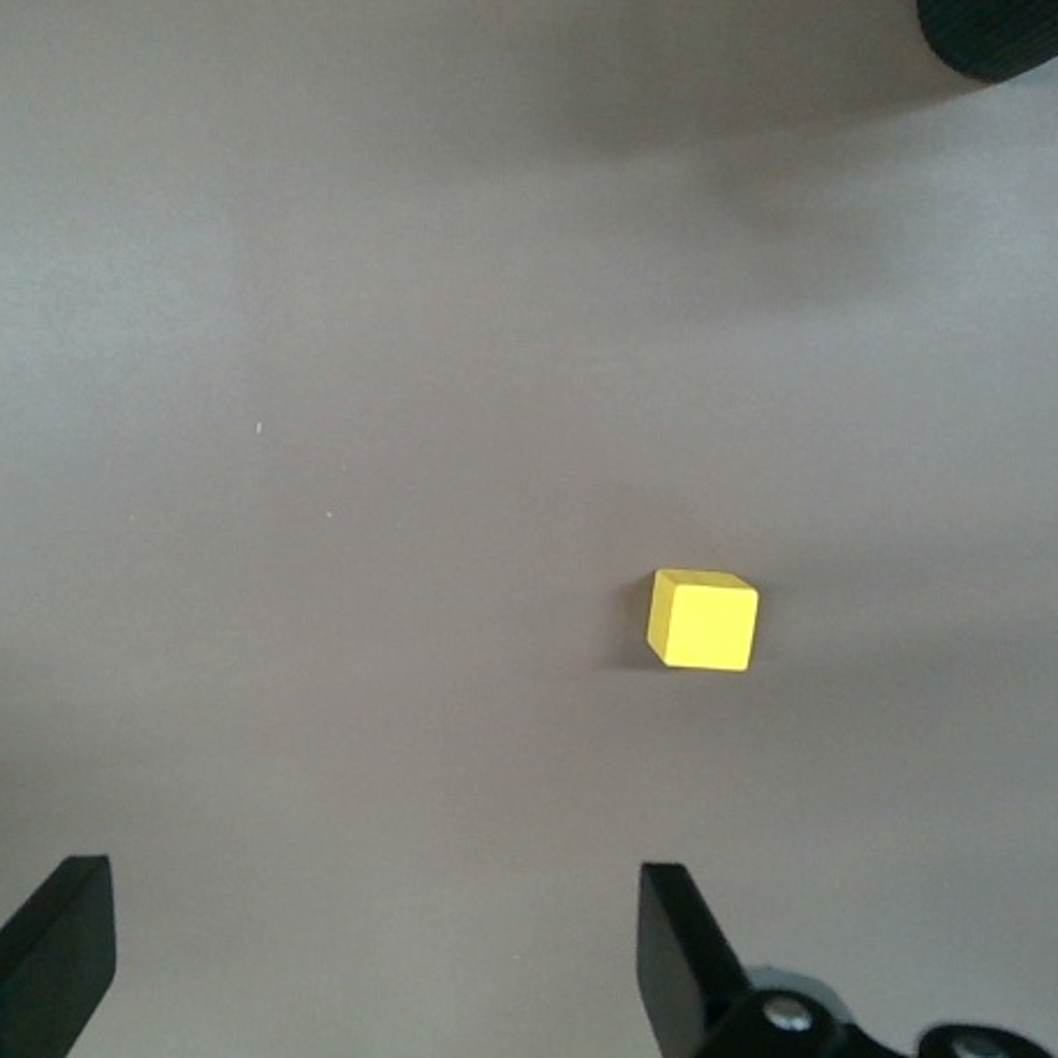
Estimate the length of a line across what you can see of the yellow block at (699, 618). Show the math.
True size ~ 5.8 cm
Edges: (652, 614), (753, 624)
Apparent size = sqrt((753 - 652)**2 + (624 - 614)**2) = 101 px
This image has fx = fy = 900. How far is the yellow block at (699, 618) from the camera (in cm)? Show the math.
Distance from the camera = focal length * true size / apparent size = 900 * 5.8 / 101 = 51.7 cm
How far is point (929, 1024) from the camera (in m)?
0.619
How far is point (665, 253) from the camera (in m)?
0.525
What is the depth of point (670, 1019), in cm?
12.6
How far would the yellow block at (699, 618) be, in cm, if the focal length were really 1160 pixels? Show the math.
Distance from the camera = focal length * true size / apparent size = 1160 * 5.8 / 101 = 66.6 cm
